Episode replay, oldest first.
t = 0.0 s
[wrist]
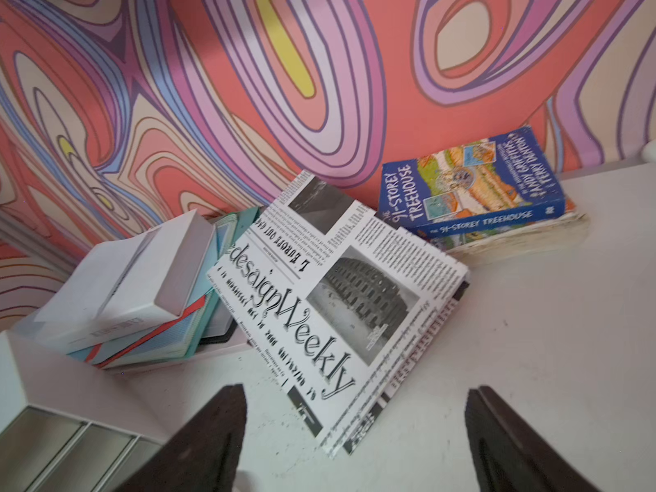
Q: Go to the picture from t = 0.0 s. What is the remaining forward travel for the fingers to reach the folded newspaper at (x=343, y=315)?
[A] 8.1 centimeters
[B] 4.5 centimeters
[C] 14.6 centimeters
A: C
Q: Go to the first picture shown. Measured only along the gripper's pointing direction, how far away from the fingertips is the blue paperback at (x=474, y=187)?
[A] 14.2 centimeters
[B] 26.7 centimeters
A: B
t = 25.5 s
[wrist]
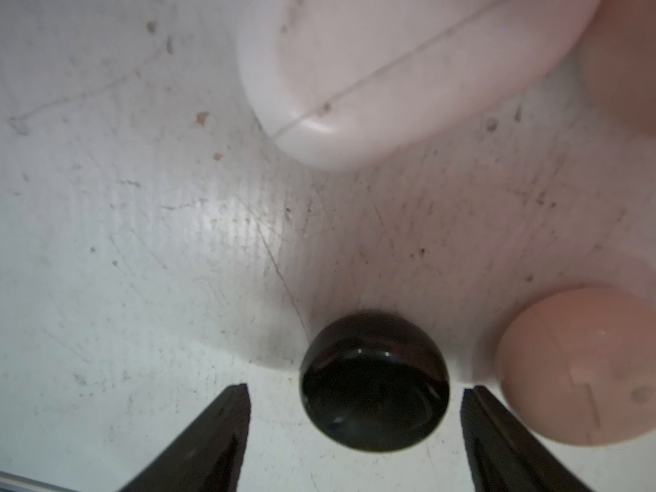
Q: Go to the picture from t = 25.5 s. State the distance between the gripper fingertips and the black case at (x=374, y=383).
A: 1.7 centimeters
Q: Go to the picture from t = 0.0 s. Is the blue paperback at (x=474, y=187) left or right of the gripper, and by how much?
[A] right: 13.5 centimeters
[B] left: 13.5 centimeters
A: A
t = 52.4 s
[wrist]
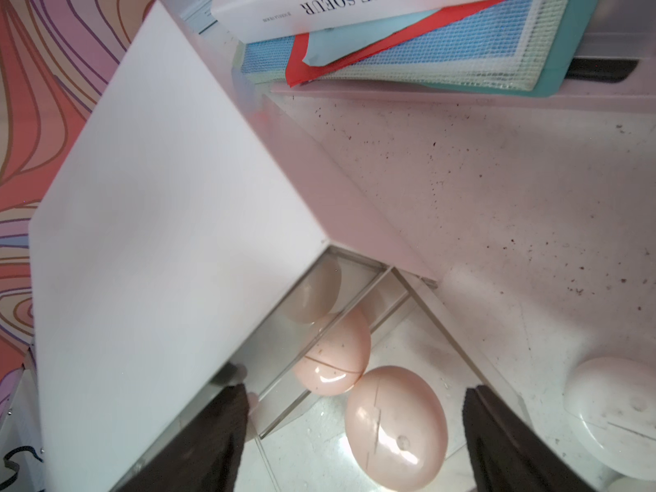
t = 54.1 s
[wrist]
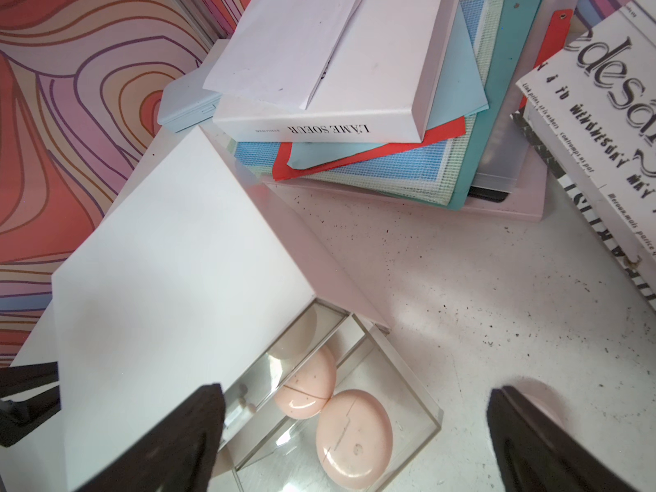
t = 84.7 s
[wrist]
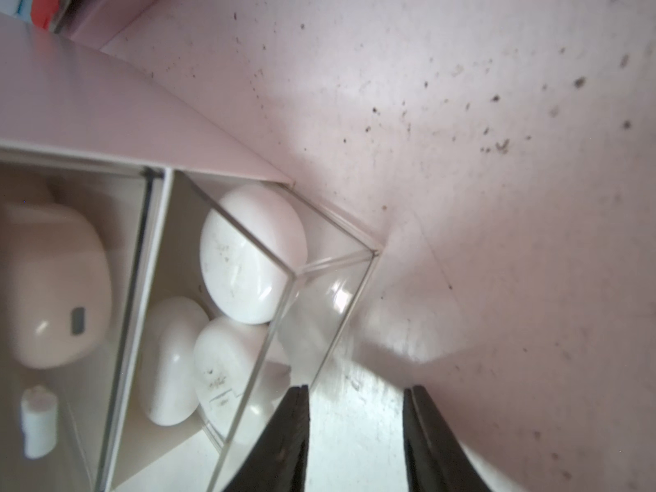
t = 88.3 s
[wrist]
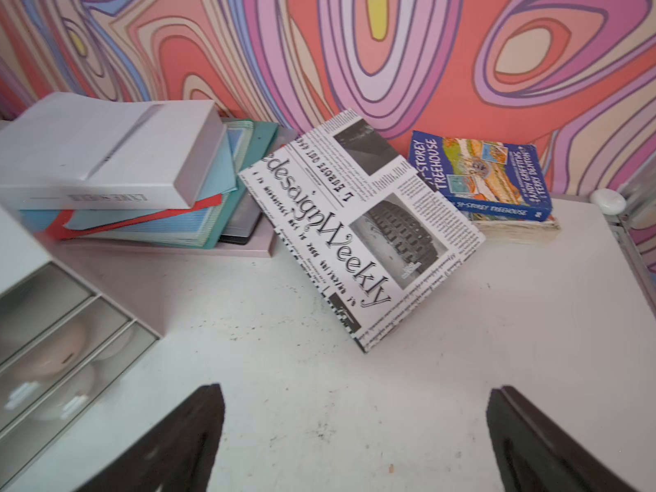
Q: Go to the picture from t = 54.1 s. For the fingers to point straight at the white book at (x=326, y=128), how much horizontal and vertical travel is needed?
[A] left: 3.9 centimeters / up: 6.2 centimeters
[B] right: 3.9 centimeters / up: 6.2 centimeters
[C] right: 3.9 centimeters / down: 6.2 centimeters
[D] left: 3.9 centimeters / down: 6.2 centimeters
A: A
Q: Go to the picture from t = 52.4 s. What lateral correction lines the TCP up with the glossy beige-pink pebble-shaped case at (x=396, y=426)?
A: right: 1.5 centimeters
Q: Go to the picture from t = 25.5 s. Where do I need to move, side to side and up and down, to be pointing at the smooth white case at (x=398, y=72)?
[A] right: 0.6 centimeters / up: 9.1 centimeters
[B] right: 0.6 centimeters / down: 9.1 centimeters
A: A
